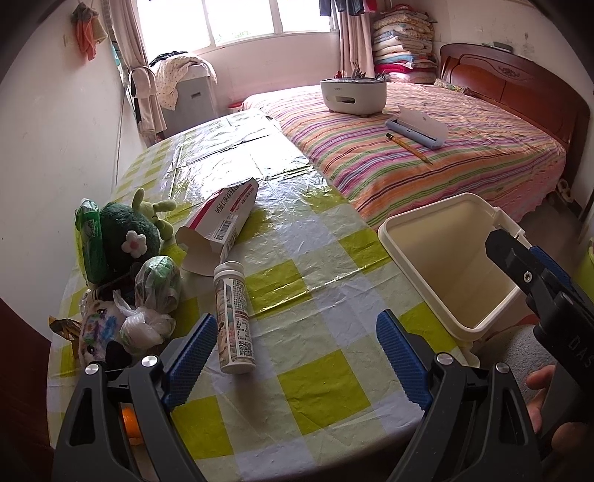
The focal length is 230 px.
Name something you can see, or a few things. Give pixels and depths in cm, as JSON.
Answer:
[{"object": "pencil", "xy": [408, 148], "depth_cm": 39.2}, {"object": "striped pink cover", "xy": [463, 148], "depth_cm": 40.2}, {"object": "white round organiser", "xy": [353, 94], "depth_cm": 53.3}, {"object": "pink flower", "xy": [136, 244], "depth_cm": 22.0}, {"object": "printed label", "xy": [233, 319], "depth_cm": 17.6}, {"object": "blue case", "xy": [416, 130], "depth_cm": 43.8}]

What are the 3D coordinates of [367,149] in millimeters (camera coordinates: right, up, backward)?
(138, 201, -402)

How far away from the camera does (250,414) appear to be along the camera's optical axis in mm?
144

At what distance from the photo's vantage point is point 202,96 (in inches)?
60.76

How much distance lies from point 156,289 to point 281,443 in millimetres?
174

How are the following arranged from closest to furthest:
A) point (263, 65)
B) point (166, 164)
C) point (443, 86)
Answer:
1. point (166, 164)
2. point (443, 86)
3. point (263, 65)

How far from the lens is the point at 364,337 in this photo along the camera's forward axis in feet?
0.583

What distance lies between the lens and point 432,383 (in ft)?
0.202

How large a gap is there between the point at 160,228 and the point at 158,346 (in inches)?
6.58

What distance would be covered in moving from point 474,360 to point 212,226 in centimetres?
31.5

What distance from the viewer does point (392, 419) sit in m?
0.125

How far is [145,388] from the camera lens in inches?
2.11

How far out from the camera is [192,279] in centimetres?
24.9

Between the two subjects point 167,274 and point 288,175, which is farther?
point 288,175

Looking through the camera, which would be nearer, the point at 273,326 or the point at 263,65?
the point at 273,326

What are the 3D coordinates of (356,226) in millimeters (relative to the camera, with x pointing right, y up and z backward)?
(72, 30, -267)

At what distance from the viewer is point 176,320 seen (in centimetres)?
21.2

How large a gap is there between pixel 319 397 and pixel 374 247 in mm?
164
